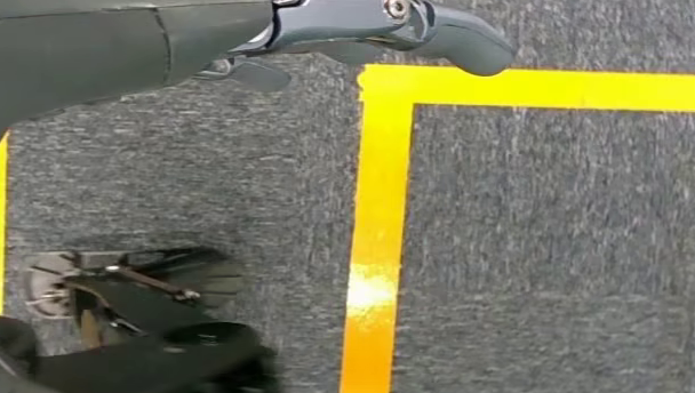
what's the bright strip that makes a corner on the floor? yellow tape
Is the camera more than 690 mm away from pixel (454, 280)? no
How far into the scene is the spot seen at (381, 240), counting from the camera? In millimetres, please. 443 mm
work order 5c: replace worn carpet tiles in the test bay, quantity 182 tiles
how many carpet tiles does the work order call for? 182 tiles
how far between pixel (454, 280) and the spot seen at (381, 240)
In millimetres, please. 77 mm
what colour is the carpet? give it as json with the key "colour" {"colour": "grey"}
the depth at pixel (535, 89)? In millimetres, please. 421 mm
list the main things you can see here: carpet, tape, a dark robot hand or gripper, a black and metal mechanical part
